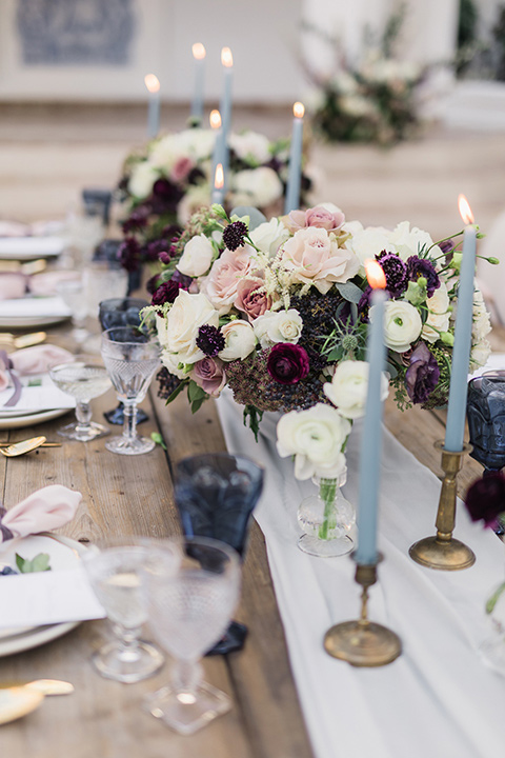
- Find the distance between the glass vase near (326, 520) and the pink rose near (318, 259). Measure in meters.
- 0.28 m
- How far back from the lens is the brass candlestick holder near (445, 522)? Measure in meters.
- 1.30 m
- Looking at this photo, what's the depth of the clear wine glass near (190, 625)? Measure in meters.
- 1.05 m
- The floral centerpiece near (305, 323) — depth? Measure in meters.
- 1.39 m
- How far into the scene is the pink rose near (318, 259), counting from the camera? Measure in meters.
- 1.39 m
